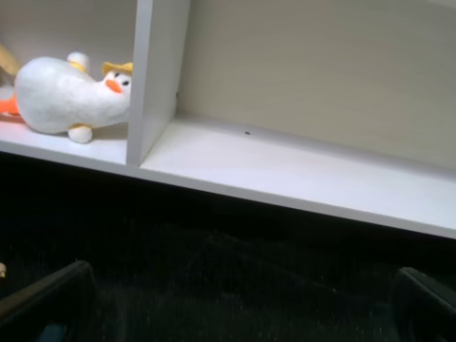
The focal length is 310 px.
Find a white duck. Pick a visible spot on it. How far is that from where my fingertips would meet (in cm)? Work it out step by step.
Where the fingertips would meet: pixel (244, 269), depth ≈ 9.9 cm
White duck: pixel (65, 103), depth ≈ 28.7 cm
Ahead = object depth − fingertip depth = 28.7 − 9.9 = 18.8 cm
Right of the fingertips ≈ -16.6 cm
Down from the fingertips ≈ -9.6 cm
Distance = √(ahead² + right² + down²) = √(18.8² + (-16.6)² + (-9.6)²) = 26.9 cm
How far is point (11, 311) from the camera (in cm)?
6.6
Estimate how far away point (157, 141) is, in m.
0.35
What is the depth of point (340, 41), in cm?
43.6
